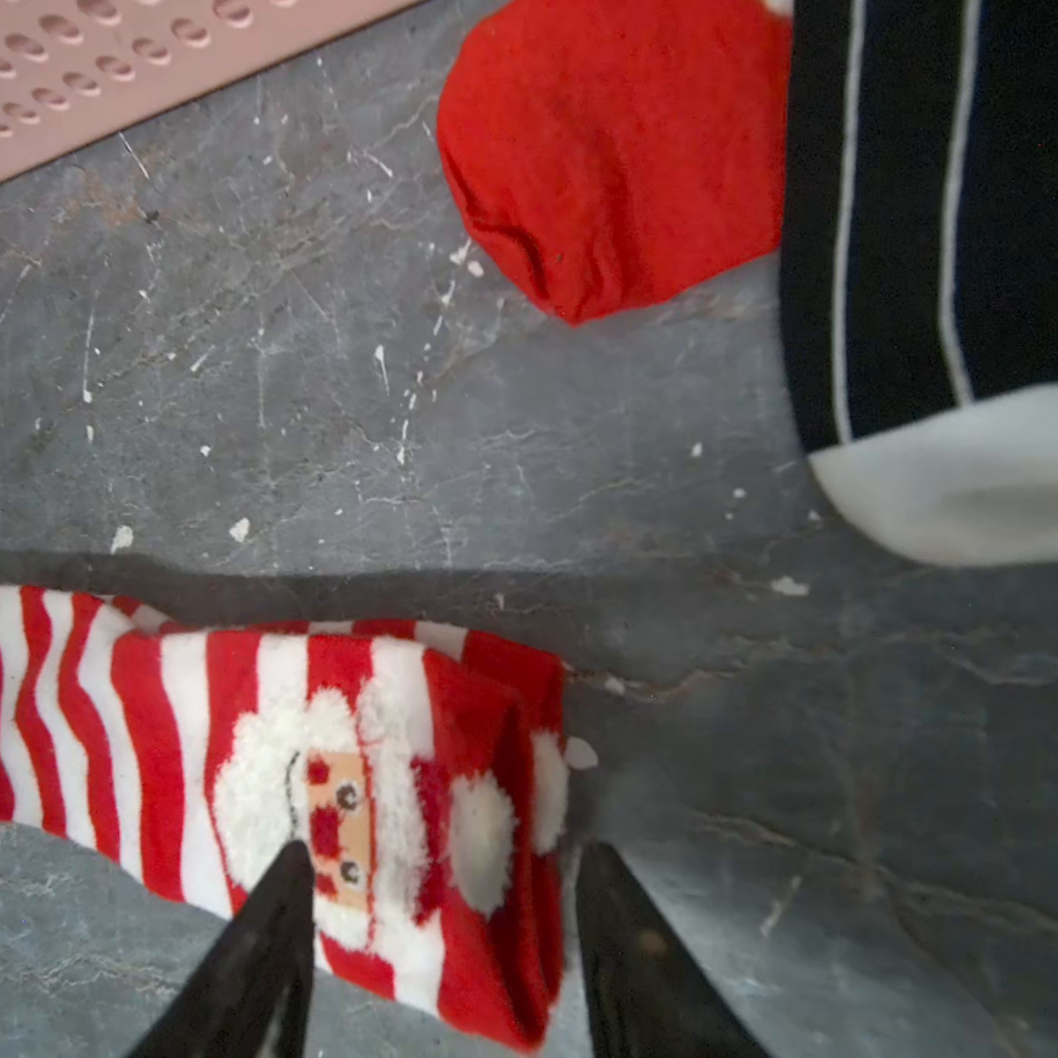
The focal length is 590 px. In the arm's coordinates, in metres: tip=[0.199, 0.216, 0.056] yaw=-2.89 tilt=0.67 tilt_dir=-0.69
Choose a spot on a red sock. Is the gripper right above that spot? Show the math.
Red sock: at (371, 740)
Where the gripper would land: (486, 838)
Offset right in the picture ≈ -0.022 m
Offset up in the picture ≈ 0.014 m
Picture right, in the arm's axes = (cos(yaw), sin(yaw)) = (cos(-2.89), sin(-2.89)) = (-0.969, -0.249)
Picture up, in the arm's axes = (-sin(yaw), cos(yaw)) = (0.249, -0.969)
Move = offset right × picture right + offset up × picture up = -0.022 × (-0.969, -0.249) + 0.014 × (0.249, -0.969) = (0.025, -0.008) m
Target = tip + move = (0.199, 0.216) + (0.025, -0.008) = (0.224, 0.208) m
Distance to move = √(0.025² + (-0.008)²) = 0.026 m
Lined up (within 0.02 m)? 0.026 ≥ 0.02, so no
